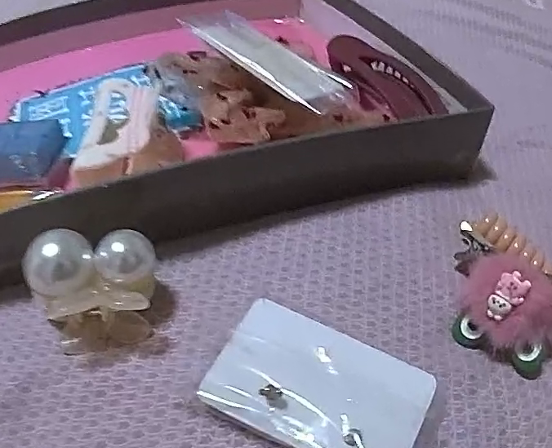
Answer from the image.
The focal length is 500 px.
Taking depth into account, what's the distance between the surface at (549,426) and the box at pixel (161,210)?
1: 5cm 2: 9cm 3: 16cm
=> 3
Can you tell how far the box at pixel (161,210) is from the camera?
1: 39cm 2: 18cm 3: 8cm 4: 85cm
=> 2
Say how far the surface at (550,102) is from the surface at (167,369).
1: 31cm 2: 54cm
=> 1
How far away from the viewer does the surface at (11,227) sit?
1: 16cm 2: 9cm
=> 1
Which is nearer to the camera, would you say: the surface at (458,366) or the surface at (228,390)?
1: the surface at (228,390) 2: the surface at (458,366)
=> 1
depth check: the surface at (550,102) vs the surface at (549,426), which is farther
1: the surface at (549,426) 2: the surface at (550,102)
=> 2
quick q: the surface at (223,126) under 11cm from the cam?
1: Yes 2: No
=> 2
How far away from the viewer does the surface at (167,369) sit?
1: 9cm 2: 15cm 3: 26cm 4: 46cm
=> 2
